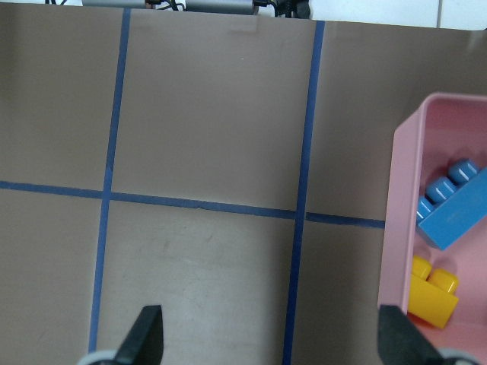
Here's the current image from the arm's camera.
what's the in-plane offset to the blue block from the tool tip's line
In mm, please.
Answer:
Right by 212 millimetres, up by 9 millimetres
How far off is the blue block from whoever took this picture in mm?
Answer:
About 370 millimetres
